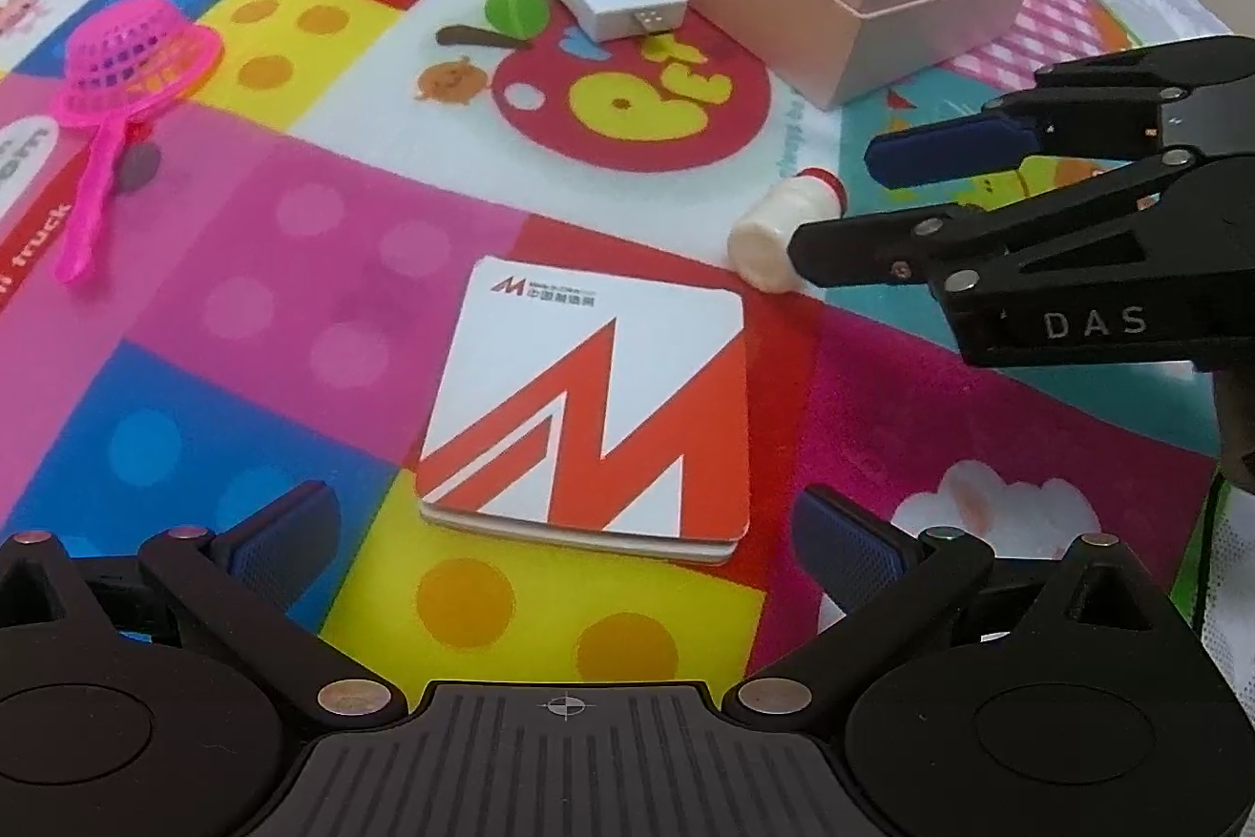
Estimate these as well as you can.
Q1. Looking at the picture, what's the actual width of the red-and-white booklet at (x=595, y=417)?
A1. 8.1 centimetres

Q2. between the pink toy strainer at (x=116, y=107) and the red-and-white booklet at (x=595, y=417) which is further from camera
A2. the pink toy strainer

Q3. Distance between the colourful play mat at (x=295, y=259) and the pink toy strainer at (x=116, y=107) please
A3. 11.8 centimetres

